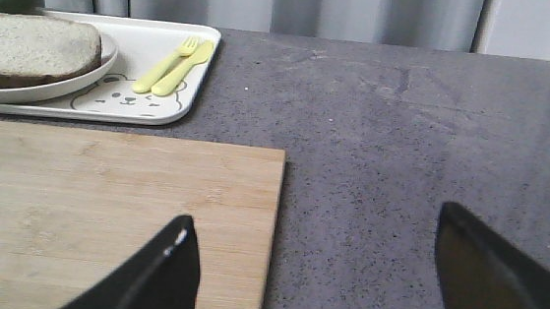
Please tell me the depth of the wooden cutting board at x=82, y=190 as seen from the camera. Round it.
39 cm
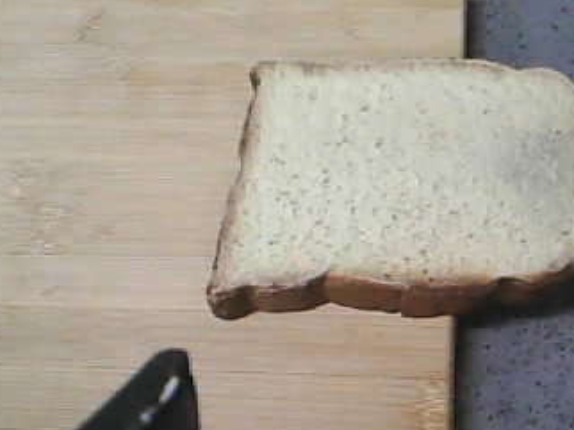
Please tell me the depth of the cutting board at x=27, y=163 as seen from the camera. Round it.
36 cm
